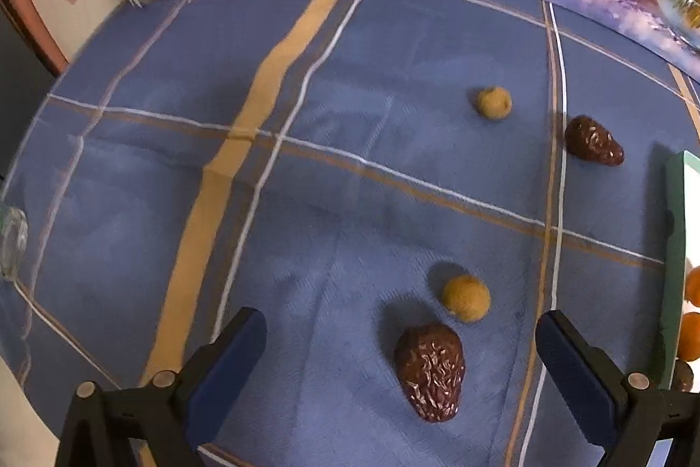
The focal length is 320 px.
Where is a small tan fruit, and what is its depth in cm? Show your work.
Pixel: (465, 299)
Edge pixels: (452, 314), (480, 279)
Span in pixels = √((480 − 452)² + (314 − 279)²) = 45 px
Real span ≈ 2.4 cm
Distance = focal length × real span ÷ span in pixels = 320 × 2.4 ÷ 45 = 17.1 cm
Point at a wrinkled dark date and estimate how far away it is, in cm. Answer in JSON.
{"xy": [431, 372], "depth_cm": 14.3}
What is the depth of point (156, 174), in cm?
19.6
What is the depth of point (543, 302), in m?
0.183
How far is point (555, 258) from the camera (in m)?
0.193
